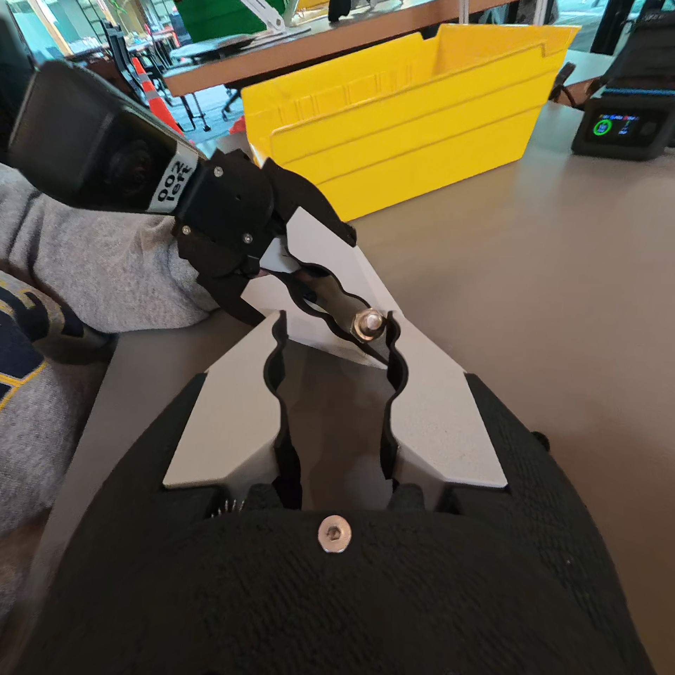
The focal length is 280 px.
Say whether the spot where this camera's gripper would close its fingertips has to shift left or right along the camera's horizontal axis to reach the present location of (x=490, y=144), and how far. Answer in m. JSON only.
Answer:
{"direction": "right", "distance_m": 0.161}

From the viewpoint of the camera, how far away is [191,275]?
230 mm

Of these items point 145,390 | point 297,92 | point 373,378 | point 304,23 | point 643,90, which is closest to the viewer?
point 373,378

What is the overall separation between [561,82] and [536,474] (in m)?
0.617

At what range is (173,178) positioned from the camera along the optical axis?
0.477ft

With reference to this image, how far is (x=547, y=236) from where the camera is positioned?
241 mm

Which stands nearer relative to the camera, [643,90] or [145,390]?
[145,390]

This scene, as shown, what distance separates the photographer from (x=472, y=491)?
0.061 meters

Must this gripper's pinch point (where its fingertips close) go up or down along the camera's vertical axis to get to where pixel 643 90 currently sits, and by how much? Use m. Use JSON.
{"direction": "up", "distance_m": 0.211}

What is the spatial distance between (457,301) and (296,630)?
0.699 feet

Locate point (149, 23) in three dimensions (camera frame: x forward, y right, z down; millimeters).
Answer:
(4417, -2931, -4894)

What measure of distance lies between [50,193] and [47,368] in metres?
0.163

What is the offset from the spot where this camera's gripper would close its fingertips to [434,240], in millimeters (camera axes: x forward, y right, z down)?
(113, 91, -78)

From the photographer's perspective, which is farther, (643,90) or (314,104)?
(314,104)

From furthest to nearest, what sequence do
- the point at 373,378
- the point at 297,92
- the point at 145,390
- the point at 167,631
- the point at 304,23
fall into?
the point at 304,23, the point at 297,92, the point at 145,390, the point at 373,378, the point at 167,631

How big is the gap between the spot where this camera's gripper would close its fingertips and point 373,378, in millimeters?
59

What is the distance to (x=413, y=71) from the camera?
1.268 ft

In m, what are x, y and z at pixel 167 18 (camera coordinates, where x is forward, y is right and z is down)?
(4.511, -2.702, -5.077)

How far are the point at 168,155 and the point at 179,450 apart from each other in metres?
0.133

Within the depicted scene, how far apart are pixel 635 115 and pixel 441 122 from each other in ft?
0.592

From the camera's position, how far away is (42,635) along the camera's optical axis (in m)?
0.043

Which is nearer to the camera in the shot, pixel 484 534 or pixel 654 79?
pixel 484 534

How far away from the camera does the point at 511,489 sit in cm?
6.1

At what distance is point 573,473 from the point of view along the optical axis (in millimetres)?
137

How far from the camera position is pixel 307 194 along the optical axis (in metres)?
0.162

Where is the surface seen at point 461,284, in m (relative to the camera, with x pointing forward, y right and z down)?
(0.226, 0.098, -0.042)

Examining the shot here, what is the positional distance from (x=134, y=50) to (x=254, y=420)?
6527 millimetres
